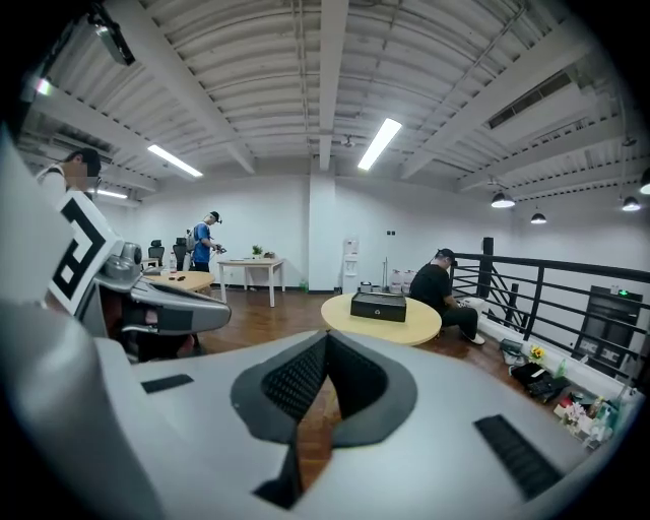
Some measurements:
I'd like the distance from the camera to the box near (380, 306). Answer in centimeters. 62.3 centimeters
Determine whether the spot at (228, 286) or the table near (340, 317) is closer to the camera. the table near (340, 317)
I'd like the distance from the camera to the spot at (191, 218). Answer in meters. 3.097 meters
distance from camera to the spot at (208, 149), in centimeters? 224.7 centimeters
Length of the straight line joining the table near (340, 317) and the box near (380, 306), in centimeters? 17.9 centimeters
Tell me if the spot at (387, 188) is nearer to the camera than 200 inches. yes
